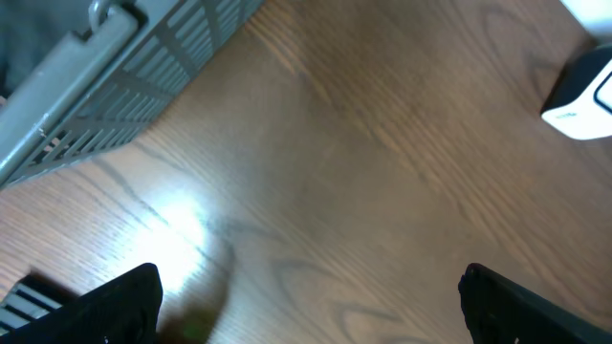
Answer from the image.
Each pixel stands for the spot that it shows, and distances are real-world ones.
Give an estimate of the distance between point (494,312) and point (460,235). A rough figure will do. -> Just about 0.44m.
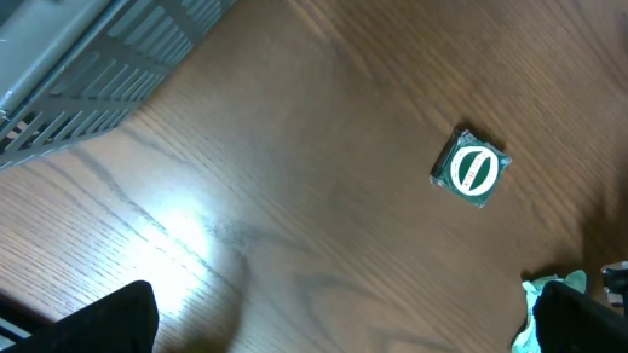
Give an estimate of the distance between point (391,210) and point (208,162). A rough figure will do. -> Just about 0.20m.
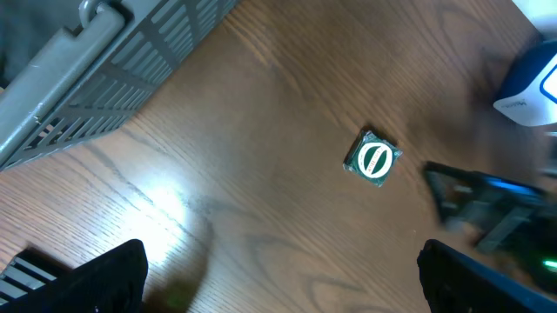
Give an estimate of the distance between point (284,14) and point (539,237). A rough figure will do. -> Just about 0.39m.
